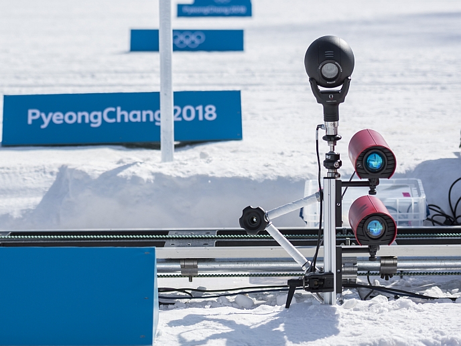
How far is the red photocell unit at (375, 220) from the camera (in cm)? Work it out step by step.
Edges: (372, 195), (372, 245)
Real size ≈ 29.7 cm
Size in the image = 245 − 195 = 50 px
Focal length ≈ 1360 px
Depth = focal length × real size ÷ size in the image = 1360 × 29.7 ÷ 50 = 807.8 cm
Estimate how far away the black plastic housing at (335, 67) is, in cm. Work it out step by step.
Edges: (329, 35), (329, 87)
Real size ≈ 30.3 cm
Size in the image = 87 − 35 = 52 px
Depth = focal length × real size ÷ size in the image = 1360 × 30.3 ÷ 52 = 792.5 cm
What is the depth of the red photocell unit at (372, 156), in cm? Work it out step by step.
Edges: (369, 129), (369, 178)
Real size ≈ 28.8 cm
Size in the image = 178 − 129 = 49 px
Depth = focal length × real size ÷ size in the image = 1360 × 28.8 ÷ 49 = 799.3 cm
